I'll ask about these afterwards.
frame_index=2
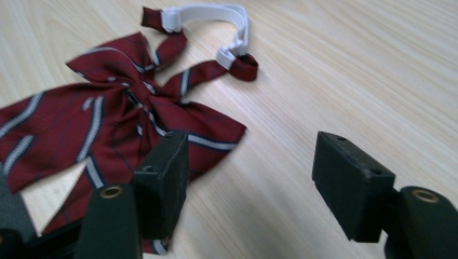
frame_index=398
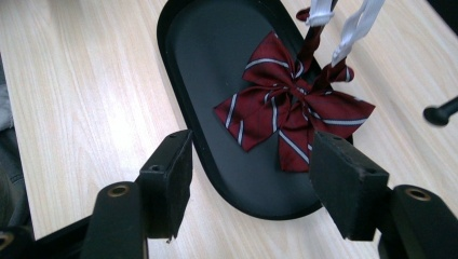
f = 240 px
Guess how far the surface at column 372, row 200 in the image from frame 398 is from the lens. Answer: Around 2.7 in.
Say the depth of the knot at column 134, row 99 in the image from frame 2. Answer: Around 6.0 in.
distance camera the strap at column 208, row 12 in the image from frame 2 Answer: Around 7.5 in.
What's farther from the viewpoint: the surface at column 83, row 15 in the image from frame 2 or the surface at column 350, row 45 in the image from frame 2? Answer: The surface at column 83, row 15 in the image from frame 2.
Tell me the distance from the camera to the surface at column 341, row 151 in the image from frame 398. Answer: Around 3.2 in.
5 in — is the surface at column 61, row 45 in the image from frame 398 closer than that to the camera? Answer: No.
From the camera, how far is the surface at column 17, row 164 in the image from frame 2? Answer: Around 5.4 in.
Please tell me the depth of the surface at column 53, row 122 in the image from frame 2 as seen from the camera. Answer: Around 6.0 in.
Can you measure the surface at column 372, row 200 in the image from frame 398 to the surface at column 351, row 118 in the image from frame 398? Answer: Around 6.7 in.
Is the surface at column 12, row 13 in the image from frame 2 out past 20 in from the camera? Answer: No.
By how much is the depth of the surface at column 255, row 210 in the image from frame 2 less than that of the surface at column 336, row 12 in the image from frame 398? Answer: 7.0 in.
